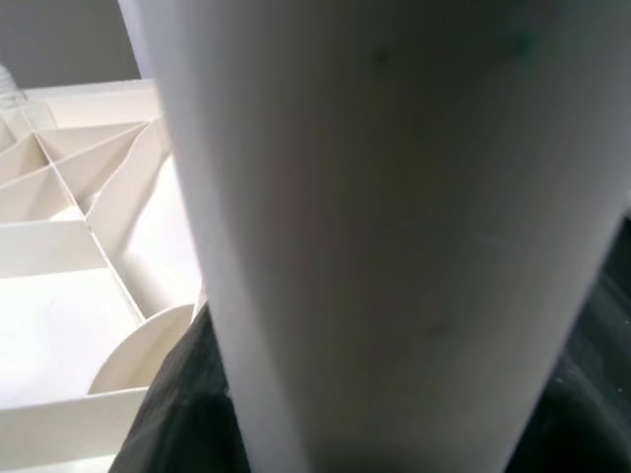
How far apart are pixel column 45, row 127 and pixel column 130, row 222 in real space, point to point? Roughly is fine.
23 centimeters
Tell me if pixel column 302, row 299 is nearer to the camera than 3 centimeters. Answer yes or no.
No
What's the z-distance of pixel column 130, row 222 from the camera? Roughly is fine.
25 centimeters
